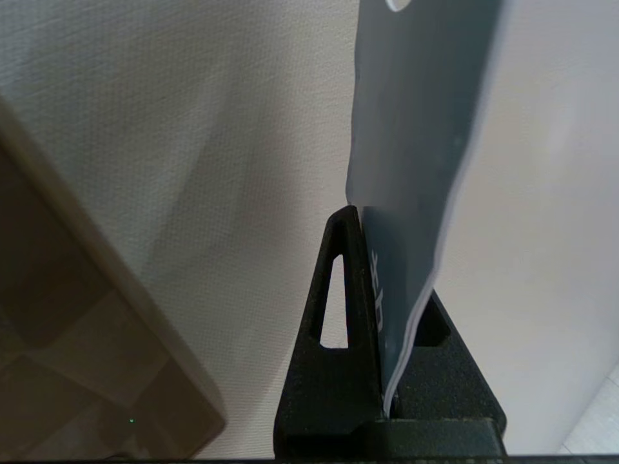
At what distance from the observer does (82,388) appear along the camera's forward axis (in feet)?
0.441

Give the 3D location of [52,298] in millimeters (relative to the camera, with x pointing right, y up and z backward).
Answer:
(-73, -19, -121)

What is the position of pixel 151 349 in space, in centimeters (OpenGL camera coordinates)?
(-5.4, -4.0, -14.4)

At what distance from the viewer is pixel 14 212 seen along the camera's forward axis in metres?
0.109

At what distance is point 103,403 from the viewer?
140mm

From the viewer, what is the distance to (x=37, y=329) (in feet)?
0.398

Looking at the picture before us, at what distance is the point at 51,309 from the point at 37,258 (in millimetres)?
16

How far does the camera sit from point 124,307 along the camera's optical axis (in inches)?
5.30

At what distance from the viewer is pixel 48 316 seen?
12.2cm

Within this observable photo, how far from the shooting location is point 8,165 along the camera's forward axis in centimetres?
10.4

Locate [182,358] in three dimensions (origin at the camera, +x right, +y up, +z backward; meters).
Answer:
(-0.046, -0.045, -0.152)

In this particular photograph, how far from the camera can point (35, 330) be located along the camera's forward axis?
121 mm

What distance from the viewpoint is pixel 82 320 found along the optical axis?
0.128m
